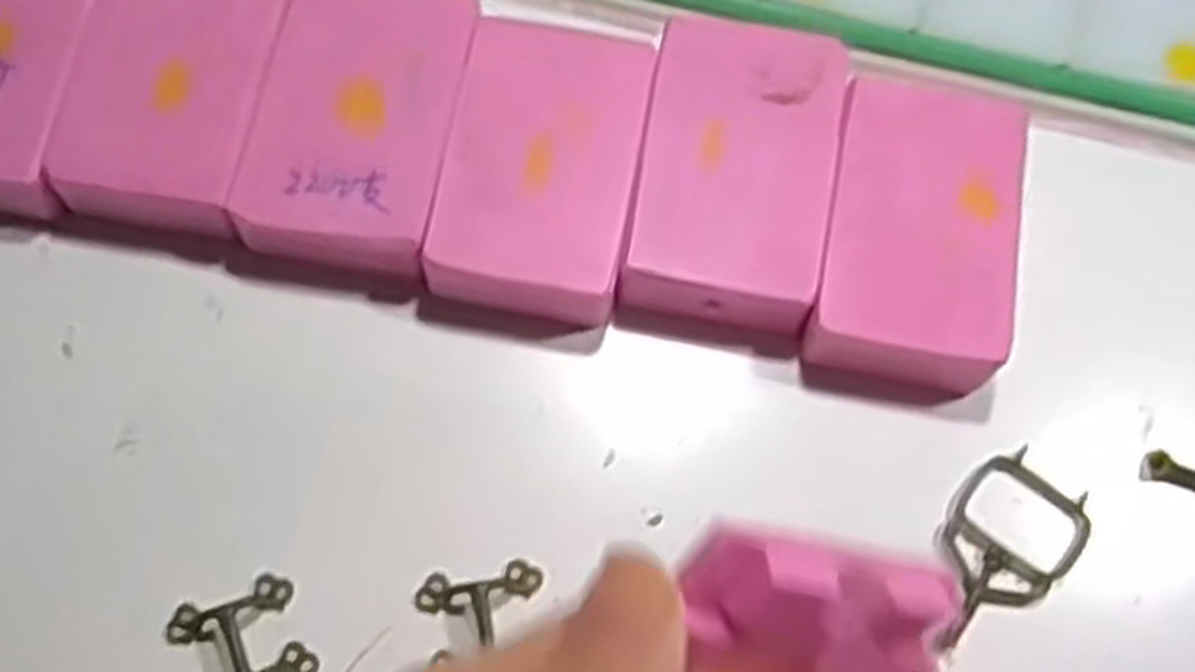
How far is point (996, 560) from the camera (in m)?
0.253
